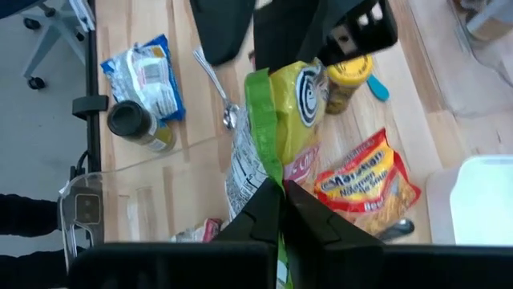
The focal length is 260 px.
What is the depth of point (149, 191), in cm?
38.7
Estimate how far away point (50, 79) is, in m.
1.398
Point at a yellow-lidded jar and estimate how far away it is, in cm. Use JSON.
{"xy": [349, 73], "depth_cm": 28.7}
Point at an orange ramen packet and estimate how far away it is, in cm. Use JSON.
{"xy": [365, 189], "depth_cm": 30.2}
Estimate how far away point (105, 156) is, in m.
0.405
